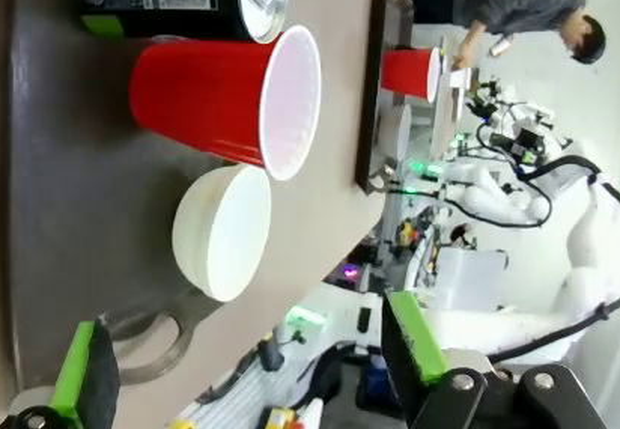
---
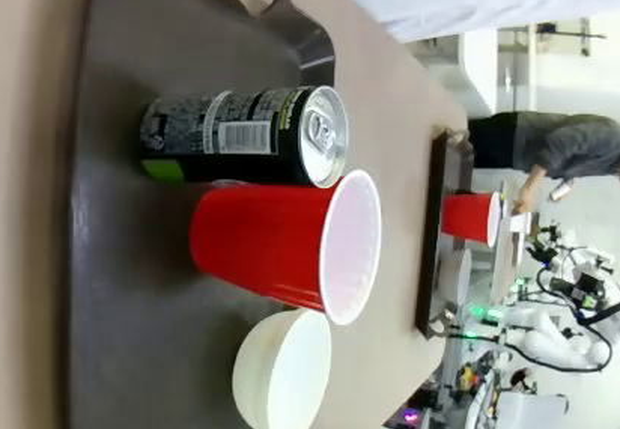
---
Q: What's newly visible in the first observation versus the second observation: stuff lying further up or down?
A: Down
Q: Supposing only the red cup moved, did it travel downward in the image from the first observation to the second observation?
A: Yes
